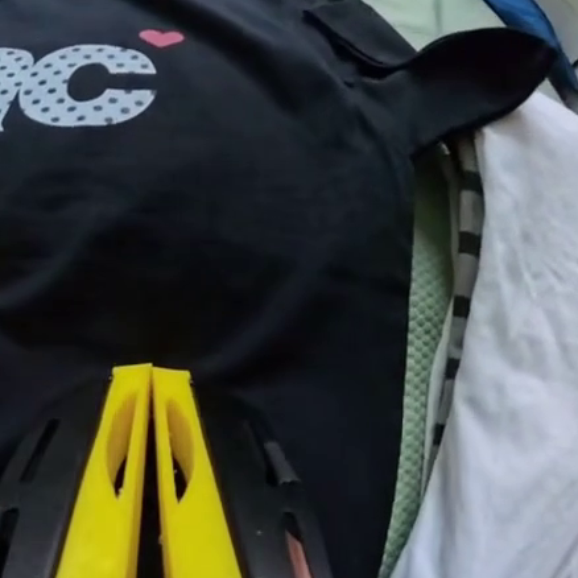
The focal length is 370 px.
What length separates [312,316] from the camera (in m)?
0.194

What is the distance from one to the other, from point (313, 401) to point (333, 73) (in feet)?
0.711

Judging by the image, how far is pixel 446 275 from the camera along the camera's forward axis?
0.252 meters

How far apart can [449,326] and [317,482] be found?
0.128 metres

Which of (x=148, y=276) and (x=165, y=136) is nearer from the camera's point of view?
(x=148, y=276)

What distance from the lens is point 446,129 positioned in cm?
22.5

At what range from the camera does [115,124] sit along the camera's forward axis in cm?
18.4

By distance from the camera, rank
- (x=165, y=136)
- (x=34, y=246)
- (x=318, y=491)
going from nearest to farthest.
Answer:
1. (x=34, y=246)
2. (x=318, y=491)
3. (x=165, y=136)

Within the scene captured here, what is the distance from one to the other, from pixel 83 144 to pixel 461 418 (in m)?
0.240

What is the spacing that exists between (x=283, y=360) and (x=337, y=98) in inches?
6.76

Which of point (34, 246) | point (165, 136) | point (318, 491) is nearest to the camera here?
point (34, 246)

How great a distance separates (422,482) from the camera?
19.7 cm

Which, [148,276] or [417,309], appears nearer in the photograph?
[148,276]

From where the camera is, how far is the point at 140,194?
0.174 metres

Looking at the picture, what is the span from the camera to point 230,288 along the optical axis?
0.179 metres

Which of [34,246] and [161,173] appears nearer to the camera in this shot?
[34,246]

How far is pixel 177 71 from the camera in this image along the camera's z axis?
21.2cm

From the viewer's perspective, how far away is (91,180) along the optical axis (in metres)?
0.168

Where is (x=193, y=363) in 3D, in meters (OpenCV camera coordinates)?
(-0.043, 0.033, 0.162)

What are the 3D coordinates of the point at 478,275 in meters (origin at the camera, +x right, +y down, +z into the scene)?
(0.103, -0.012, 0.197)

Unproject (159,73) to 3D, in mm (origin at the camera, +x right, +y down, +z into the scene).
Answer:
(-68, -138, 207)

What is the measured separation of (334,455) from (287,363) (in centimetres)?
5.3

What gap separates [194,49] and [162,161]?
0.103 meters
